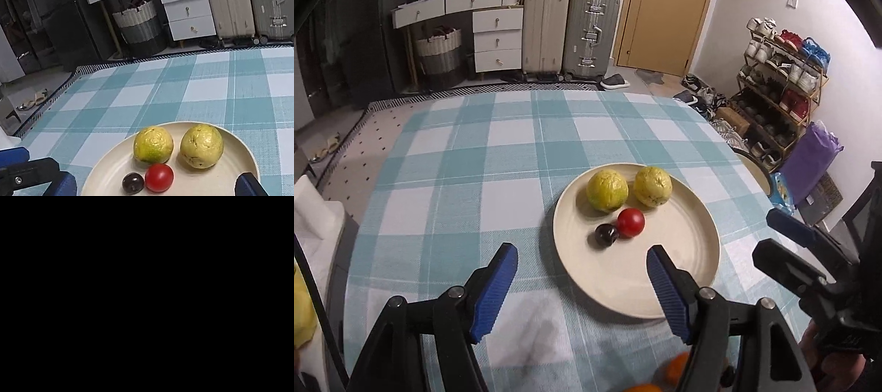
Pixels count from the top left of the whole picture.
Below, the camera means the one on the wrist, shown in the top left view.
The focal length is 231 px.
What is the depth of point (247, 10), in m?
1.389
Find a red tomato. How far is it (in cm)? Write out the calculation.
Pixel: (159, 178)
Edge pixels: (159, 163), (159, 193)
Size in pixels = 193 - 163 = 30 px
True size ≈ 3.3 cm
Distance from the camera = focal length * true size / size in pixels = 231 * 3.3 / 30 = 25.4 cm
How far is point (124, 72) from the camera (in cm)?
57.1
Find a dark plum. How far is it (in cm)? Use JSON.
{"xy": [132, 183], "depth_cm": 25.0}
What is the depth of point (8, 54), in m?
2.497
